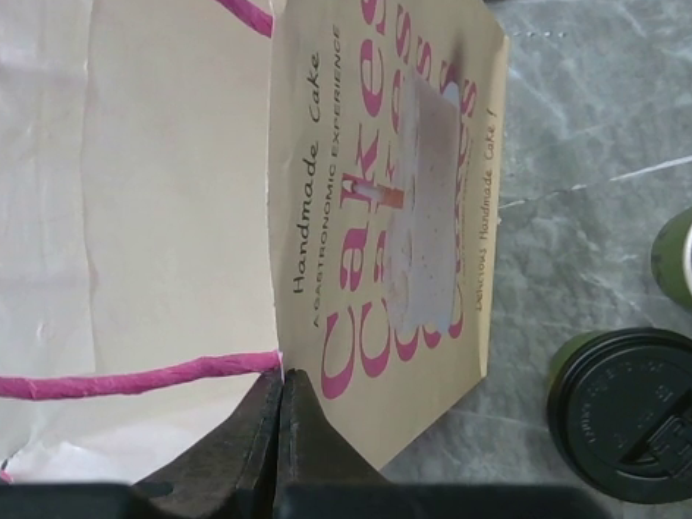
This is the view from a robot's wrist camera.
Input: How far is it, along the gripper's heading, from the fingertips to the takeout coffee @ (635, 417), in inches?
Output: 2.4 in.
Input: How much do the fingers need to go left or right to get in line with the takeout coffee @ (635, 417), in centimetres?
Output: 16.8 cm right.
